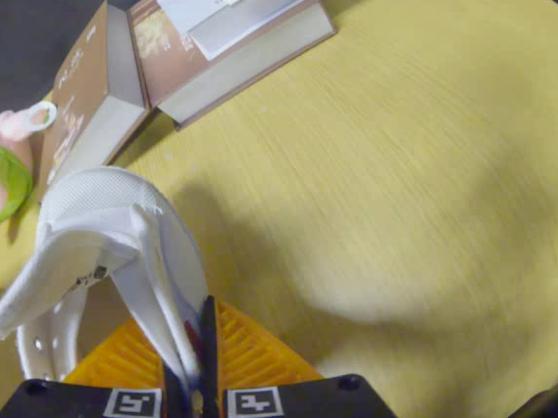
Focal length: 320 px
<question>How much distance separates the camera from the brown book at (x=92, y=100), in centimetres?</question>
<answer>I'd estimate 22.2 centimetres.</answer>
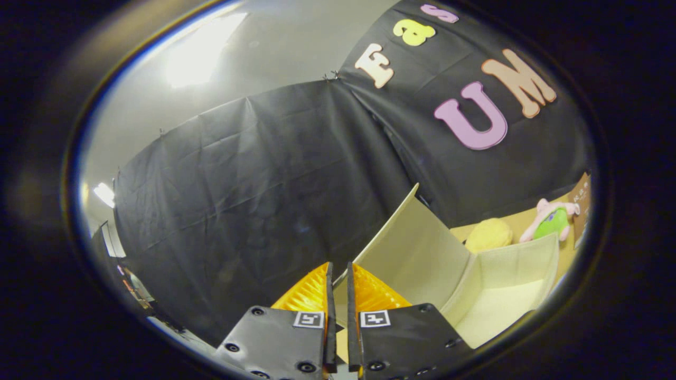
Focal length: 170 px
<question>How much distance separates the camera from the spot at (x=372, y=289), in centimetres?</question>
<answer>I'd estimate 9.9 centimetres.</answer>
